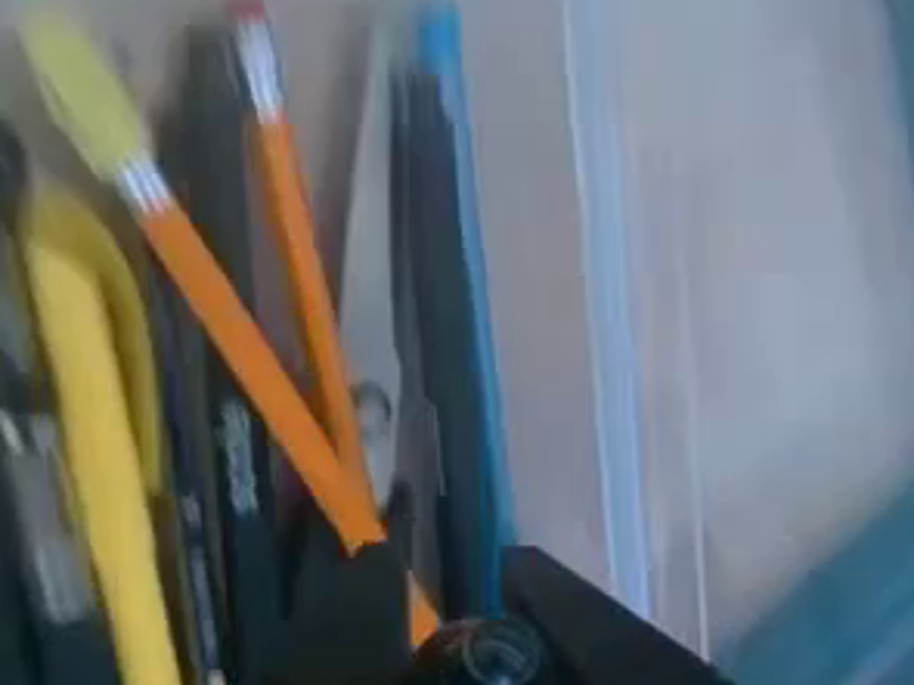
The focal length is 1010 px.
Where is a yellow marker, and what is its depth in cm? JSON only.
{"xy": [79, 274], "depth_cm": 15.4}
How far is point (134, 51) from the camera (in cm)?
16.2
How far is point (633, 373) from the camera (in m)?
0.227
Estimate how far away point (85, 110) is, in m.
0.153
